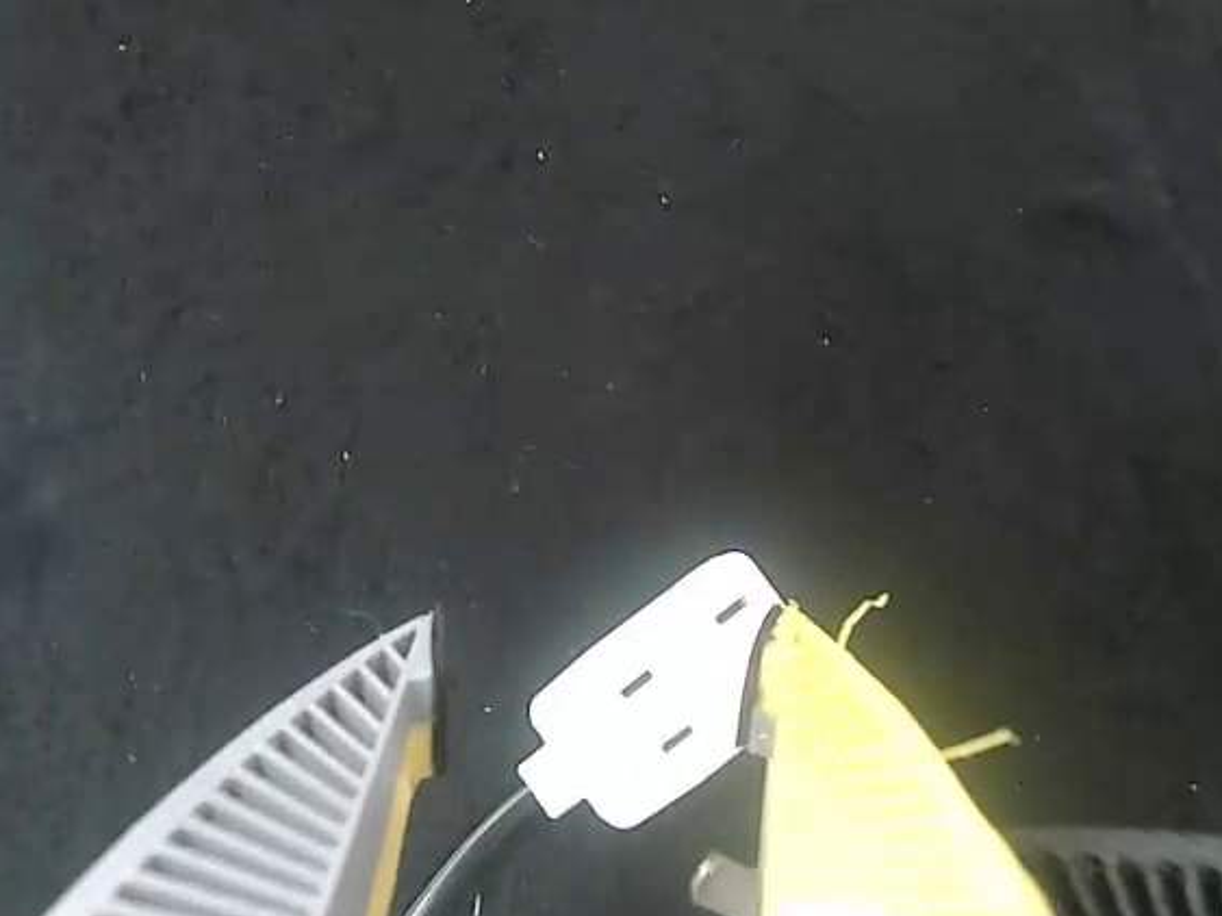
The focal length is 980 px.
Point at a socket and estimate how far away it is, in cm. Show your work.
Position in the image: (647, 695)
Edge pixels: (610, 634), (714, 771)
Apparent span = sqrt((714 - 610)^2 + (771 - 634)^2) = 172 px
Physical span ≈ 3.1 cm
Distance = focal length * physical span / apparent span = 980 * 3.1 / 172 = 17.7 cm
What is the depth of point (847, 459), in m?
0.21
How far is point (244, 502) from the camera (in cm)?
19.5
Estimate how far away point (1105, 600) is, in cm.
21.1
